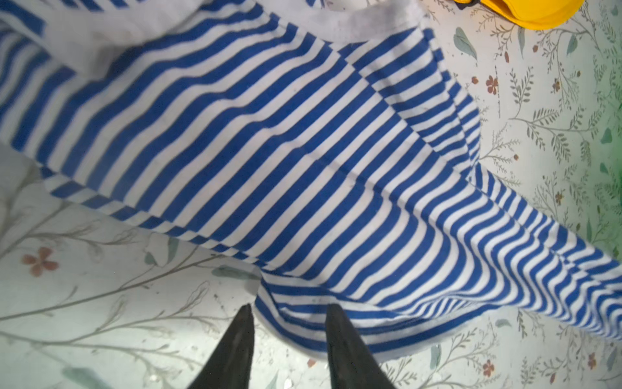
1. How far in front of the tool tip does the cloth at 277,135 sit along the tool axis, ignoring sideways offset?
about 1.7 inches
2. How much does the wrist need to advance for the fingertips to be even with the yellow bucket hat?
about 7.0 inches
3. Calculate the tool-frame translation, excluding approach, that aligns the gripper with the cloth at 277,135.
left by 0.4 inches, up by 2.5 inches
